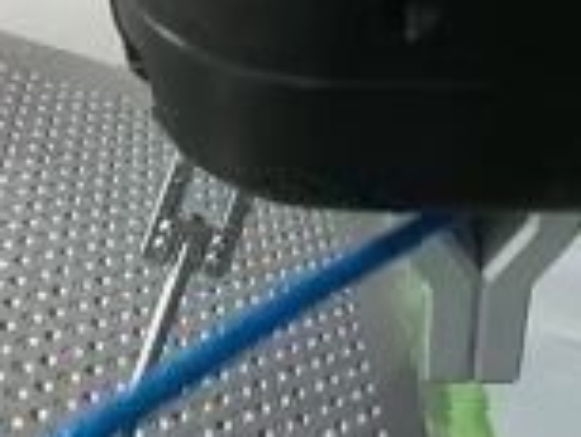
Estimate how far from the lens the spot at pixel (286, 237) is. A rough figure will do.
71 cm
Where along the depth axis is the spot at pixel (522, 397), counting from the camera? A rough figure will do.
65 cm
How far do you reckon the spot at pixel (301, 248) is from the spot at pixel (324, 328)? A rough figure will do.
9 cm
How far from the camera would you say the spot at pixel (324, 328) is? A rough figure will do.
63 cm
How much distance separates the camera from the spot at pixel (43, 229)? A rough figure will do.
62 cm
How much is the distance from the spot at pixel (13, 218) to the spot at pixel (522, 397)? A rough figure will do.
30 cm
please estimate depth for the spot at pixel (301, 248)
A rough figure will do.
71 cm
depth from camera for the spot at pixel (13, 218)
A rough figure will do.
62 cm
